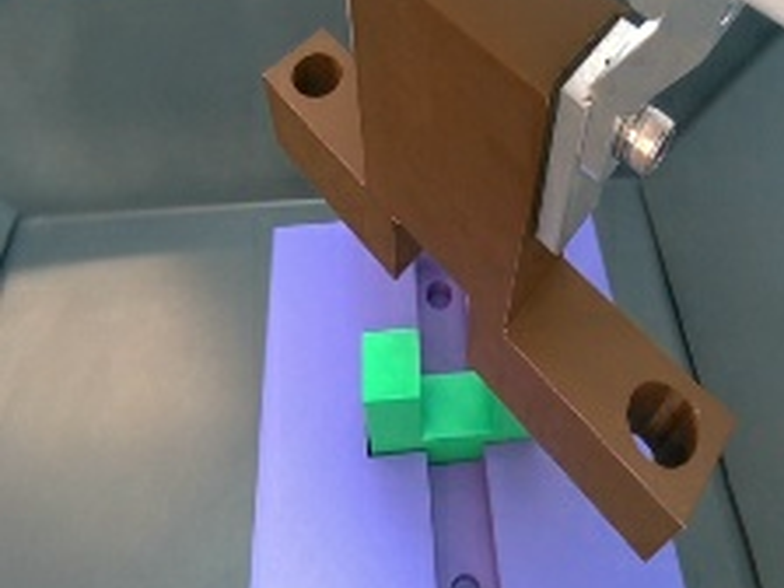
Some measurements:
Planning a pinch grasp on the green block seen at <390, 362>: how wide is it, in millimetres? 27 millimetres
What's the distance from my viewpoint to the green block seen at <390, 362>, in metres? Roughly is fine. 0.29 metres
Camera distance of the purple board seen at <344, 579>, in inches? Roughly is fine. 11 inches
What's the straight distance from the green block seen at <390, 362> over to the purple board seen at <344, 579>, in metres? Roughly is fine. 0.09 metres
